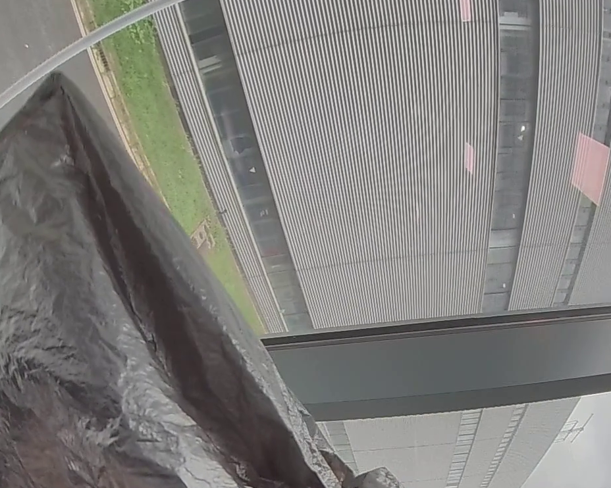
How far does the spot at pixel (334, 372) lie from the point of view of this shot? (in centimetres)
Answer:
Around 57.6 centimetres
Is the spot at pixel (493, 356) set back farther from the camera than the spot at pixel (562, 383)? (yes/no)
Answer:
Yes
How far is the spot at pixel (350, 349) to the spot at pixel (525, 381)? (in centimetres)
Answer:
Around 32.1 centimetres
